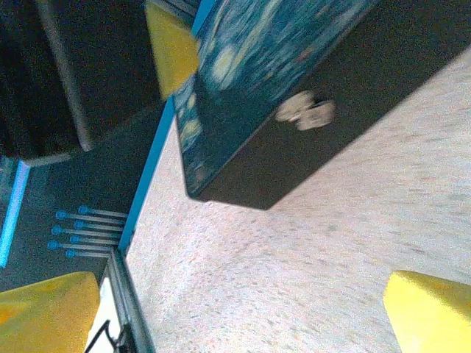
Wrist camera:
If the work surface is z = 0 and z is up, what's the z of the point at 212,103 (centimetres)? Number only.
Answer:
8.7
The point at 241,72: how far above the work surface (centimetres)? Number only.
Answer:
8.7
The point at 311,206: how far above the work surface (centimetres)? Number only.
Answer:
0.0
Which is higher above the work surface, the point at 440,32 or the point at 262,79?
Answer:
point at 262,79
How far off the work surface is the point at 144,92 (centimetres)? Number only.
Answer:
16.9
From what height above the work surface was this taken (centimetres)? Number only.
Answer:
19.9
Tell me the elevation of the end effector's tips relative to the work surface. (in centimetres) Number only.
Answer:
13.7
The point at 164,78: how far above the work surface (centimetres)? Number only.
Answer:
16.3
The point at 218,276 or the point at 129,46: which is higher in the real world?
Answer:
point at 129,46
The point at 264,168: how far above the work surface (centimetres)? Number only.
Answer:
5.4
